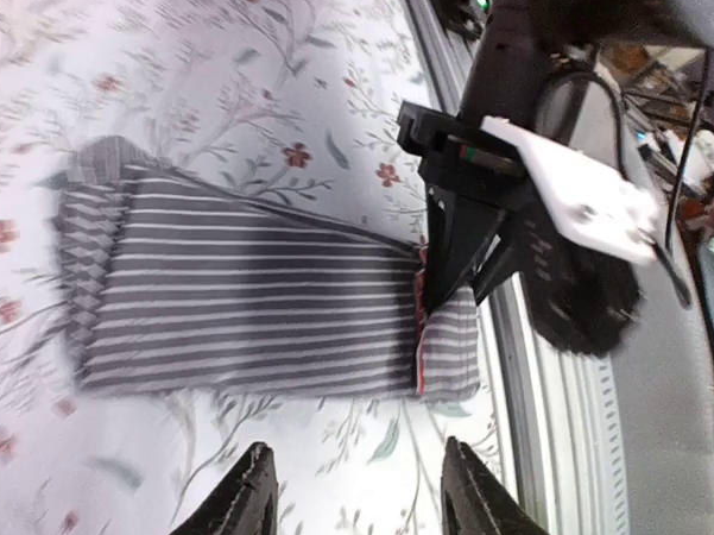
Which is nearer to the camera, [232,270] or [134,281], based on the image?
[134,281]

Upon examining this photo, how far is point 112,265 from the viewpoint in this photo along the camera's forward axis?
16.2 cm

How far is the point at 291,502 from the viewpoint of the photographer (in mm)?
164

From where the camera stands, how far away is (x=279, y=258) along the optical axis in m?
0.20

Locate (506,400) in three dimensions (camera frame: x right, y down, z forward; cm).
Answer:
(10.8, 9.6, 26.9)

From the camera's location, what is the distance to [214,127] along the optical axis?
0.21 metres

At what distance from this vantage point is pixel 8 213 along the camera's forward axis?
14.1 centimetres

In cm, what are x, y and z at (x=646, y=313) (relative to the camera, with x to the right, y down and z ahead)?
(34.4, 5.7, 39.6)

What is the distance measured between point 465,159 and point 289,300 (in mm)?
107

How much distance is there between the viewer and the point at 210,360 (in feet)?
0.56

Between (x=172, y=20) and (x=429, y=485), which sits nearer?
(x=429, y=485)

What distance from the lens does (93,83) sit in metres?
0.18

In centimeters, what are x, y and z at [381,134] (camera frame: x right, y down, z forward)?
(1.7, -9.2, 27.1)

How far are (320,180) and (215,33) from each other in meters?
0.13

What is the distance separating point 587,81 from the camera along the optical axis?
0.470ft

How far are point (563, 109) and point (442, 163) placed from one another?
2.45 inches

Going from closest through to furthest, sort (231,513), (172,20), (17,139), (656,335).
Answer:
1. (231,513)
2. (17,139)
3. (172,20)
4. (656,335)

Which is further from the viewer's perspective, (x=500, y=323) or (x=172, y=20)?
(x=500, y=323)

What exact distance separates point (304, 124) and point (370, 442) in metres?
0.19

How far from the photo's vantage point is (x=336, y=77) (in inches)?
10.68

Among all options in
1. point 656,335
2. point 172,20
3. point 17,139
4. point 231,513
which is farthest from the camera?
point 656,335

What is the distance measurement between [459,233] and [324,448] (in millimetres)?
118

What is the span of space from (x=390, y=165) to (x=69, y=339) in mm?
215
